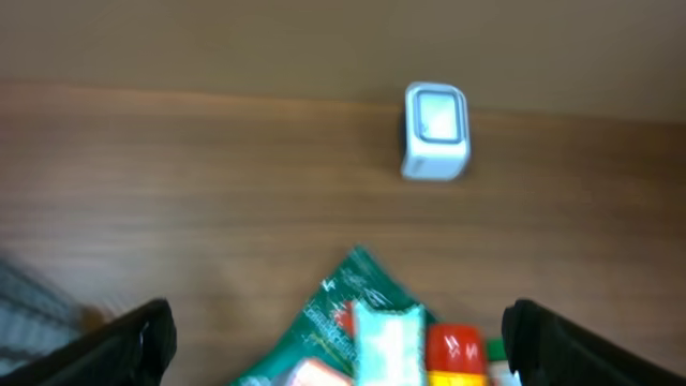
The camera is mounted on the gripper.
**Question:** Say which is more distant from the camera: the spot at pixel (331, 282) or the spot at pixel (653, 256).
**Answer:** The spot at pixel (653, 256).

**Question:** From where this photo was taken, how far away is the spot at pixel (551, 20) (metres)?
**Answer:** 0.480 m.

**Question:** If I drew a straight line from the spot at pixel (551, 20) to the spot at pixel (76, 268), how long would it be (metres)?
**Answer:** 0.693 m.

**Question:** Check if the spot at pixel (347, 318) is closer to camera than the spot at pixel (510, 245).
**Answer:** Yes.

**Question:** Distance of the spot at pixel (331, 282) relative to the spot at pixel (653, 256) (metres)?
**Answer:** 0.500 m.

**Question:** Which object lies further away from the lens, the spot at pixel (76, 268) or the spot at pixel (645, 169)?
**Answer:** The spot at pixel (645, 169).

